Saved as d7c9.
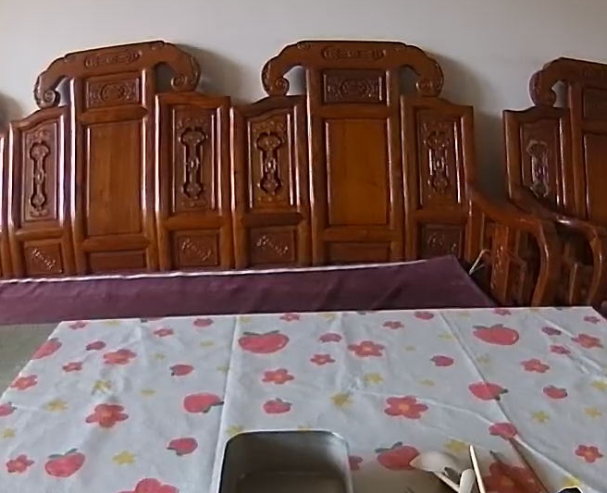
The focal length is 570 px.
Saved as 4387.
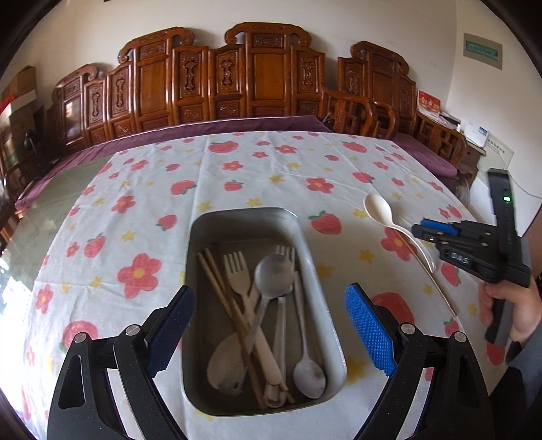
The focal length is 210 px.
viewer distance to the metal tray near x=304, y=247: 0.21 meters
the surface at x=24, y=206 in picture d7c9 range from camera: 1.61 meters
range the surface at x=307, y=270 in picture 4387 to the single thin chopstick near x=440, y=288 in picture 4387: 0.22 meters
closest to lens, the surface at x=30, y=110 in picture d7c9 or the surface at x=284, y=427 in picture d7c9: The surface at x=284, y=427 in picture d7c9
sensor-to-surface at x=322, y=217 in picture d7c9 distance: 1.62 meters
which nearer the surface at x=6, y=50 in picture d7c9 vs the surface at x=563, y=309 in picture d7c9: The surface at x=563, y=309 in picture d7c9
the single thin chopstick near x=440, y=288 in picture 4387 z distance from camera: 0.23 meters
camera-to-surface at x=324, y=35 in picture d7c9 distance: 1.61 meters
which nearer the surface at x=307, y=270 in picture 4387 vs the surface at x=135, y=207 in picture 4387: The surface at x=307, y=270 in picture 4387
